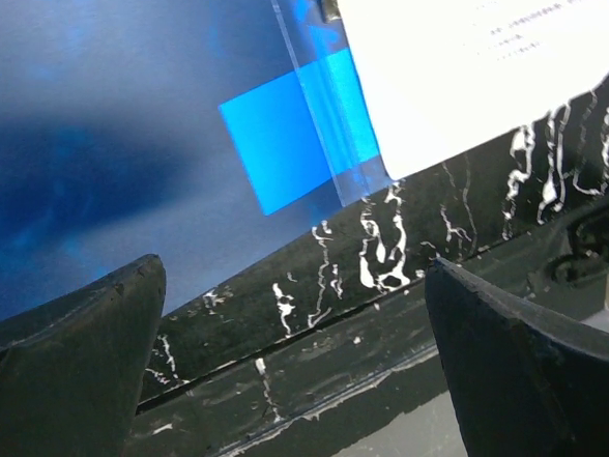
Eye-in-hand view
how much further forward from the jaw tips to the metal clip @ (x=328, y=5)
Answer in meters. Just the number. 0.171
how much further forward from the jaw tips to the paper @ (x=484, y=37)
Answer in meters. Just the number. 0.201
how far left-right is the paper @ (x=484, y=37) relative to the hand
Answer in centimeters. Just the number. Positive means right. +12.6
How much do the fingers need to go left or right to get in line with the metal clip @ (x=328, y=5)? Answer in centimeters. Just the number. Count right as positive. +1.8
